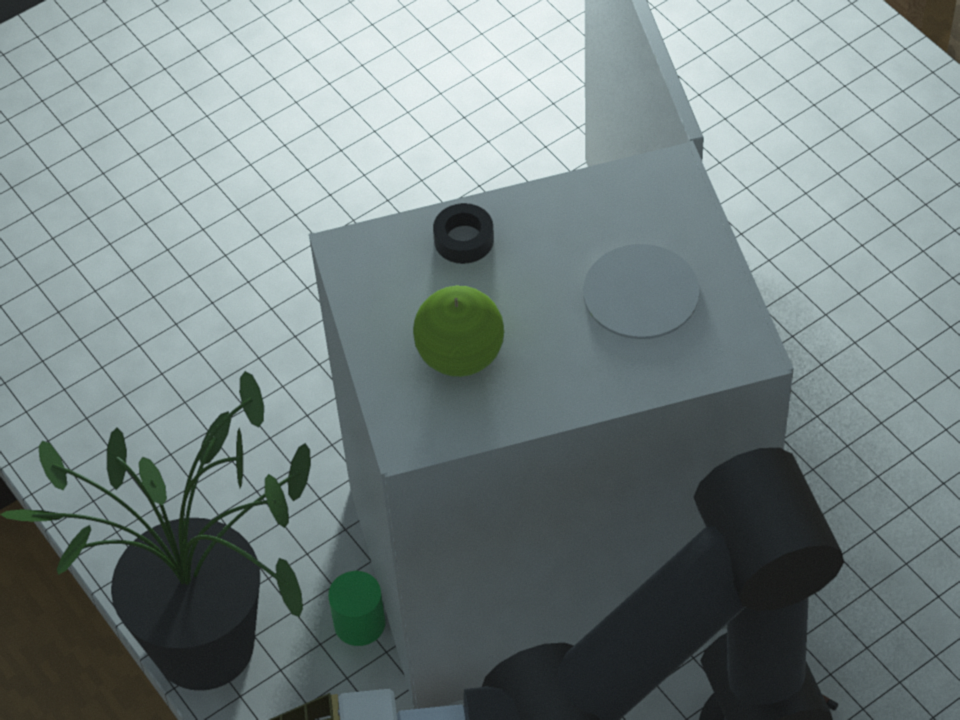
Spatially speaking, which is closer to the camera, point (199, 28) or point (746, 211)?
point (746, 211)

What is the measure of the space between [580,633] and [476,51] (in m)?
0.845

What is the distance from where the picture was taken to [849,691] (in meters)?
2.235

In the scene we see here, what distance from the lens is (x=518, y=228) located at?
6.678ft

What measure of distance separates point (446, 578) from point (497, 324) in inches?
10.64

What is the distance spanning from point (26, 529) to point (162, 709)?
0.386 metres

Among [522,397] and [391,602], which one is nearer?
[522,397]

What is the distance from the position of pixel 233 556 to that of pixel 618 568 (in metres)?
0.376

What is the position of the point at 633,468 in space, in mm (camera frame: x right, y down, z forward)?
(134, 95, 1986)

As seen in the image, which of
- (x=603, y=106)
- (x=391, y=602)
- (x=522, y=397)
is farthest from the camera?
(x=603, y=106)

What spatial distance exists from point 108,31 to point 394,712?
1.220 metres

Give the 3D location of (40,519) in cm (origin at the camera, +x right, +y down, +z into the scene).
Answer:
(-40.1, 14.5, 207.2)

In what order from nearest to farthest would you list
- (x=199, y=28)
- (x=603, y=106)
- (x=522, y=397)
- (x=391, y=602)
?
1. (x=522, y=397)
2. (x=391, y=602)
3. (x=603, y=106)
4. (x=199, y=28)

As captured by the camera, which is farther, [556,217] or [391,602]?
[391,602]

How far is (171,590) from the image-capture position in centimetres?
218.2

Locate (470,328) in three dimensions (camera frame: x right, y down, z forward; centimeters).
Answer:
(-0.8, -2.6, 189.2)

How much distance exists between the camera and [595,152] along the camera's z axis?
2.564m

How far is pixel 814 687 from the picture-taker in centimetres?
208.0

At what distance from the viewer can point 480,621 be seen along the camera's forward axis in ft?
6.987

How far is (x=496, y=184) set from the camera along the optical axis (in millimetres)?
2626

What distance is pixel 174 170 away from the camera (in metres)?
2.658

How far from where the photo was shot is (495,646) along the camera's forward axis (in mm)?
2177

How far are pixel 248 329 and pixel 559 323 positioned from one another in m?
0.637
